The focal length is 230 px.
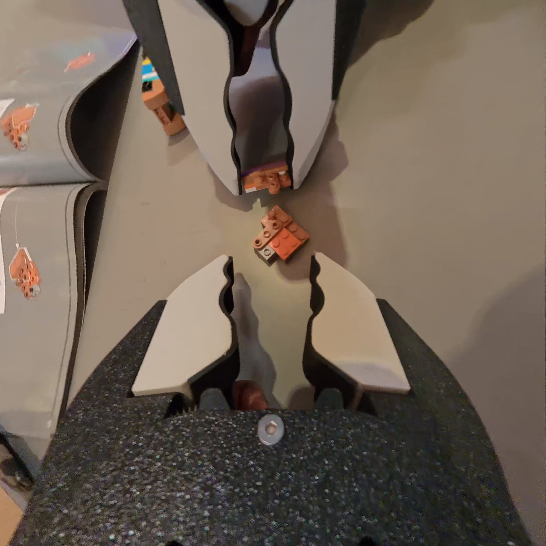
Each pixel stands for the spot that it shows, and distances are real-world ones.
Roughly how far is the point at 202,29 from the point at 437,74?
0.179 m

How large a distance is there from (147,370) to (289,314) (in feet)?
0.323

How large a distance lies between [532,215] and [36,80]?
1.280 feet

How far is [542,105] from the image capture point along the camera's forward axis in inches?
6.21

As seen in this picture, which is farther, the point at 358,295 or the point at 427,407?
the point at 358,295

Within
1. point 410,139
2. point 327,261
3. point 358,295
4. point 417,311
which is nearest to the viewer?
point 358,295

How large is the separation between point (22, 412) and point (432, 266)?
11.56 inches

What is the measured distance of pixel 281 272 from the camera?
159mm

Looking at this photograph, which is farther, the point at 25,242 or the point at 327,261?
the point at 25,242

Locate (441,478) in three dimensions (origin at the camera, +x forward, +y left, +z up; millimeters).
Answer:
(43, -32, -38)

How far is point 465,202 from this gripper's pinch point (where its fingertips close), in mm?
134

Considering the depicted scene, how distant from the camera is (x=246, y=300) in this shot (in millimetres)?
158

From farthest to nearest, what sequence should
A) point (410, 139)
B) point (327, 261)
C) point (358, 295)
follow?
1. point (410, 139)
2. point (327, 261)
3. point (358, 295)

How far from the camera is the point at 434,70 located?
17.5 centimetres

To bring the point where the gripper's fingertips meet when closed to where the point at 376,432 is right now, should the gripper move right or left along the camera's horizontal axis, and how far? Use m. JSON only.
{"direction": "right", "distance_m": 0.023}

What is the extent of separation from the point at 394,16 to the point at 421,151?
128 mm

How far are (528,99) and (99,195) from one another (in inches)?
12.98

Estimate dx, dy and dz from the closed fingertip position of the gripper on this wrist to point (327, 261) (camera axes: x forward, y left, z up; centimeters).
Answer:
(-2.8, -2.8, -0.4)

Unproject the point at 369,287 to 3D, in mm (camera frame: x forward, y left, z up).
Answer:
(149, -63, -9)

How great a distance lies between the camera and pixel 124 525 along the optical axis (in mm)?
38

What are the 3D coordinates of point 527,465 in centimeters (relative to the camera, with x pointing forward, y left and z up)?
(12.1, -13.4, -10.1)

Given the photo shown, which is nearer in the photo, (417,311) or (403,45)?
(417,311)

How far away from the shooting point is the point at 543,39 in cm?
16.7

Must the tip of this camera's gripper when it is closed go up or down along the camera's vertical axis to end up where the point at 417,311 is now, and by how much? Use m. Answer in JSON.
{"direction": "down", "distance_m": 0.033}

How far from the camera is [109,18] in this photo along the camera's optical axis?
234mm

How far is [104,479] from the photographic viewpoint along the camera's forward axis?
4.3 centimetres

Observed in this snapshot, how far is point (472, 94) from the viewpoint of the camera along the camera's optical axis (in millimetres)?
167
